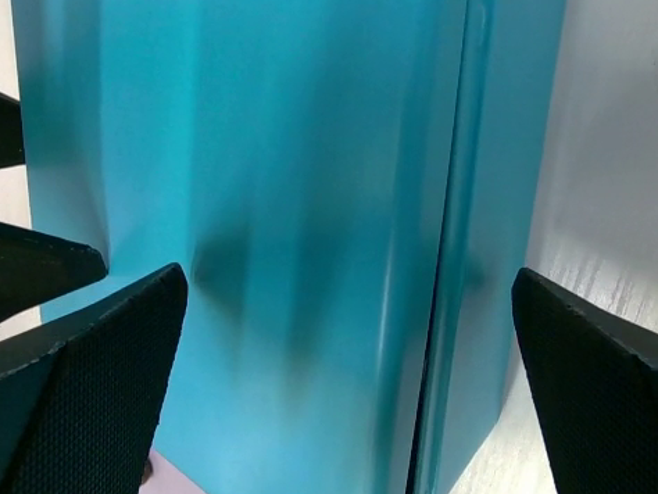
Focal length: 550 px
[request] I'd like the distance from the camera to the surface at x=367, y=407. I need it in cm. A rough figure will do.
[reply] About 12 cm from the camera.
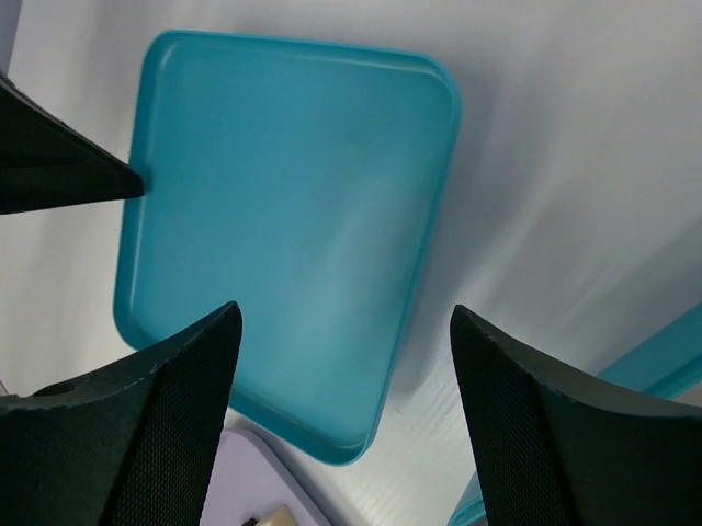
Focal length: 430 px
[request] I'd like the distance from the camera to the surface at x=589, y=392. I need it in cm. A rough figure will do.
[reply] About 8 cm from the camera.
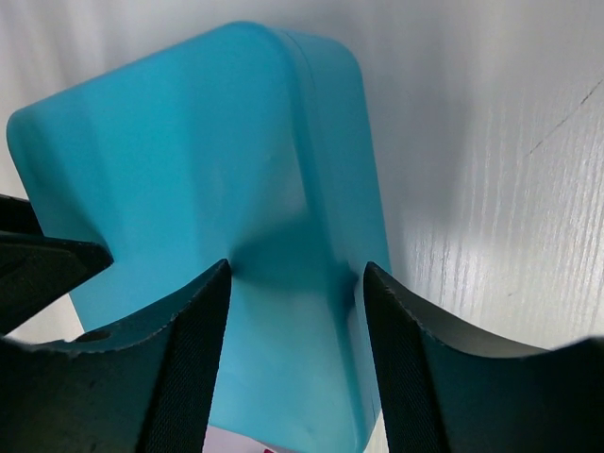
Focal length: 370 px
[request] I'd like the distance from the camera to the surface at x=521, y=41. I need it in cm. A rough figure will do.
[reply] About 13 cm from the camera.
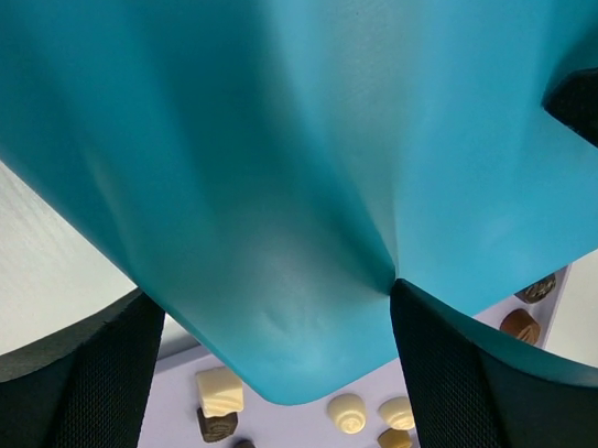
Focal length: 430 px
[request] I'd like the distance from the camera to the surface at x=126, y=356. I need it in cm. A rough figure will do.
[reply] About 11 cm from the camera.
